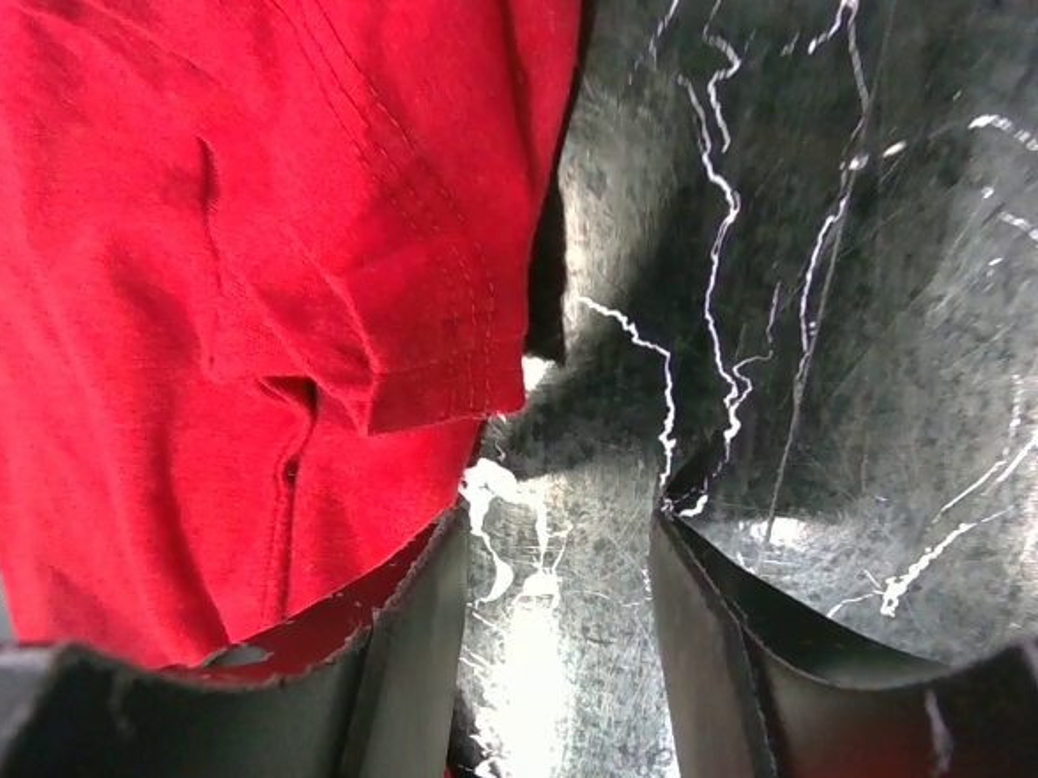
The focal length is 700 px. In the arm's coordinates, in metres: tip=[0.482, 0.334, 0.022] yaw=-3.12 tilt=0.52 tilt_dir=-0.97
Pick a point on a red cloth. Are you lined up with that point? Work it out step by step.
Red cloth: pixel (260, 202)
Going straight down, the gripper lands at: (567, 503)
Offset right in the picture ~ -0.049 m
Offset up in the picture ~ 0.066 m
Picture right, in the arm's axes = (cos(yaw), sin(yaw)) = (cos(-3.12), sin(-3.12)) = (-1.000, -0.022)
Picture up, in the arm's axes = (-sin(yaw), cos(yaw)) = (0.022, -1.000)
Move = offset right * picture right + offset up * picture up = -0.049 * (-1.000, -0.022) + 0.066 * (0.022, -1.000) = (0.050, -0.065) m
Goal = tip + move = (0.482, 0.334) + (0.050, -0.065) = (0.532, 0.269) m
Length of the move = sqrt(0.050**2 + (-0.065)**2) = 0.082 m
Lined up (within 0.02 m)? 0.082 >= 0.02, so no
